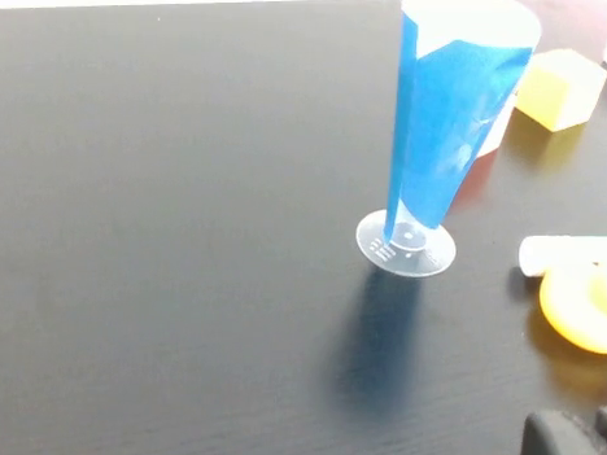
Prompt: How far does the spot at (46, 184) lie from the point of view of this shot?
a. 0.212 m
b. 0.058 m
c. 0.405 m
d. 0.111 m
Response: c

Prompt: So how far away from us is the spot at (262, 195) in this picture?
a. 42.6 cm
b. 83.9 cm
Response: a

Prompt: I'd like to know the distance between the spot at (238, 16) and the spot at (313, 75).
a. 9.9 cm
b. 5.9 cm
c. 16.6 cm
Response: a

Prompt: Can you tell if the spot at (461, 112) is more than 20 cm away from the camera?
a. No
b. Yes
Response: b

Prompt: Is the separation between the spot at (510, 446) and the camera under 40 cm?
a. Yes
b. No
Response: a

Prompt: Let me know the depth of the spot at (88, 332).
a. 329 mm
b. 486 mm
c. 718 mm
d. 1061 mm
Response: a

